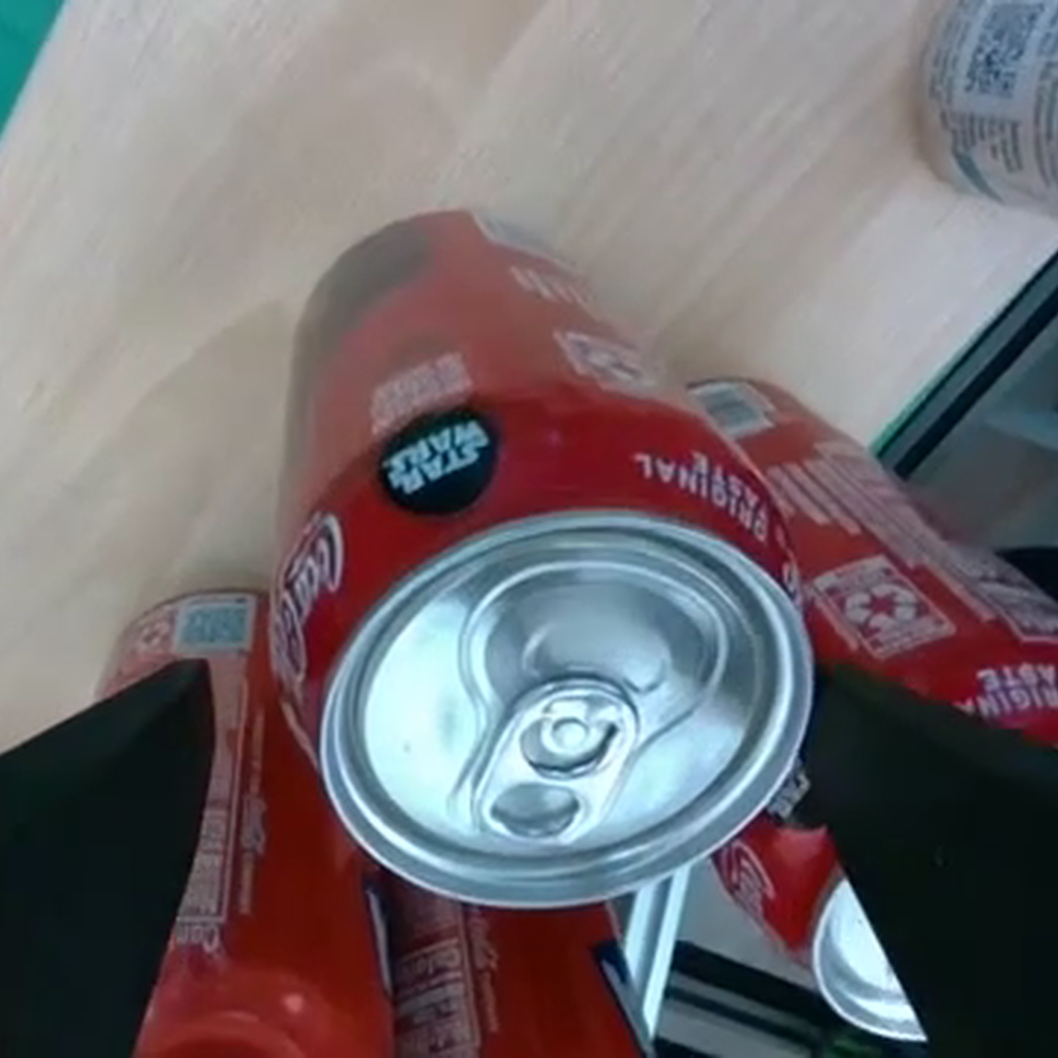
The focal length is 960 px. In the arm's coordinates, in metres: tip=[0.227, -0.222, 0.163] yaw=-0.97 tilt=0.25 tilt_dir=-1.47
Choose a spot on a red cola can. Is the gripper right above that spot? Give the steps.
Red cola can: pixel (559, 706)
Where the gripper would land: (507, 703)
Error right in the image ≈ 0.000 m
Error up in the image ≈ 0.009 m
Image right, in the arm's axes = (cos(yaw), sin(yaw)) = (cos(-0.97), sin(-0.97)) = (0.565, -0.825)
Image up, in the arm's axes = (-sin(yaw), cos(yaw)) = (0.825, 0.565)
Move = error right · image right + error up · image up = 0.000 · (0.565, -0.825) + 0.009 · (0.825, 0.565) = (0.007, 0.005) m
Target = tip + move = (0.227, -0.222) + (0.007, 0.005) = (0.234, -0.217) m
Length of the move = √(0.007² + 0.005²) = 0.009 m
Lined up (within 0.02 m)? 0.009 < 0.02, so yes
